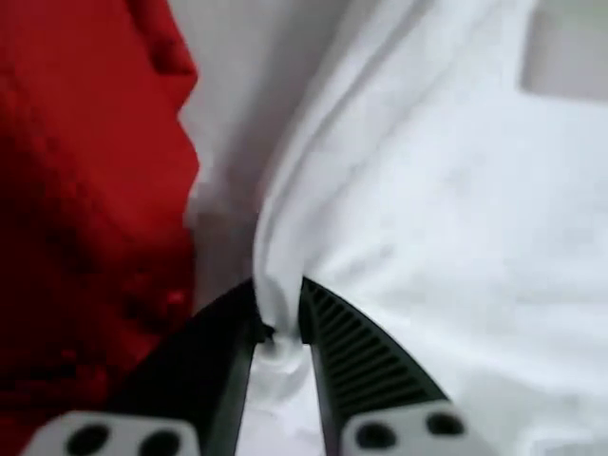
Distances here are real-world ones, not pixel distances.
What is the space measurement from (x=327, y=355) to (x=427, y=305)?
5.5 cm

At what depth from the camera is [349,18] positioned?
0.294 ft

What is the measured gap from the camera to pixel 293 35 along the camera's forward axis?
0.09 metres

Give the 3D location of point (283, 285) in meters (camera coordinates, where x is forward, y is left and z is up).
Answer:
(0.123, 0.006, -0.016)

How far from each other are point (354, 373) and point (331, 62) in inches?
2.66

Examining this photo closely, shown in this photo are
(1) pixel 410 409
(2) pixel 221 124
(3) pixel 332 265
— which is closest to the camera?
(1) pixel 410 409

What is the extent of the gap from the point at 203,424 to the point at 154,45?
7.5 centimetres

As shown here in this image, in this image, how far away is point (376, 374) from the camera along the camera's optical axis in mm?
91

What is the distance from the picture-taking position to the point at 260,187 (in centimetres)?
10.9

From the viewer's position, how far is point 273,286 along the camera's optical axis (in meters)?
0.12

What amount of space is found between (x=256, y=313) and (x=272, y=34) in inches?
2.65

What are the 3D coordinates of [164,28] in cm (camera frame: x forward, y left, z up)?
(8.8, 2.8, 4.0)

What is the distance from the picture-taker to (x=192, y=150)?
0.340ft

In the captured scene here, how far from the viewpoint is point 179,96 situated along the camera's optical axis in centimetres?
9.6

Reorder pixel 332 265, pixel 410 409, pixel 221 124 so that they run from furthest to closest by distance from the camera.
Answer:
pixel 332 265 → pixel 221 124 → pixel 410 409

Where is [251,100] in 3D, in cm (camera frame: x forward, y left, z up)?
(9.5, 1.2, 2.8)

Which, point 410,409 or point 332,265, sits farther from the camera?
point 332,265

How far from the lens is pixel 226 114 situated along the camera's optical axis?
0.10 metres

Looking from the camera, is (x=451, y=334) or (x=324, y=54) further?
(x=451, y=334)

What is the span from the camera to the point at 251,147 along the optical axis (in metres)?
0.10

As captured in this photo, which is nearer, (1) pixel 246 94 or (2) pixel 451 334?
(1) pixel 246 94

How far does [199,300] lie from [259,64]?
73mm
